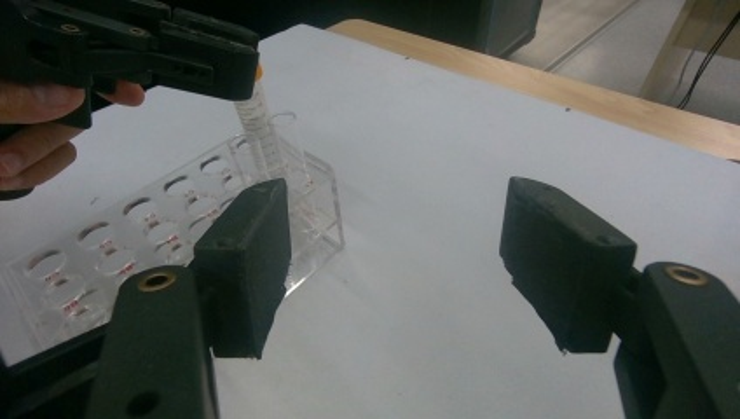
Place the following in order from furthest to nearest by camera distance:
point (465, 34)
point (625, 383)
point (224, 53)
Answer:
point (465, 34) > point (224, 53) > point (625, 383)

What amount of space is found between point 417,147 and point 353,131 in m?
0.07

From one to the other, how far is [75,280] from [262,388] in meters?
0.11

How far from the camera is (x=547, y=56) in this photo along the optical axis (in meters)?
1.92

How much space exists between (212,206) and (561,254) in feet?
0.59

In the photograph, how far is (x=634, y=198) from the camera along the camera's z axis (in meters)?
0.29

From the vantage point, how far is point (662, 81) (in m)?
1.30

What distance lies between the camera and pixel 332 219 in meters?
0.26

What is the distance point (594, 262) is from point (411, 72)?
412mm

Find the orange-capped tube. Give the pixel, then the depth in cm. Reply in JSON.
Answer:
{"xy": [262, 131], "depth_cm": 19.6}

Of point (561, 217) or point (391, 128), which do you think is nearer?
point (561, 217)

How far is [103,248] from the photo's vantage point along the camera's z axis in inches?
7.51

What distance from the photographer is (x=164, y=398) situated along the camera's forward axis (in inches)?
1.83

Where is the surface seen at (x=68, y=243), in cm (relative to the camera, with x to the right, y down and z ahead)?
(-15.5, 1.8, 19.3)

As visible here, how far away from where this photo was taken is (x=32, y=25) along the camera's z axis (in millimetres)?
127

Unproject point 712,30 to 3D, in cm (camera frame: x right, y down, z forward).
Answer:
(100.1, -52.1, 110.3)

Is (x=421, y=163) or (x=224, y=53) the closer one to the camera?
(x=224, y=53)

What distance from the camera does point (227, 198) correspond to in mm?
210

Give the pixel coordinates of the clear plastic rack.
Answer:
(175, 227)
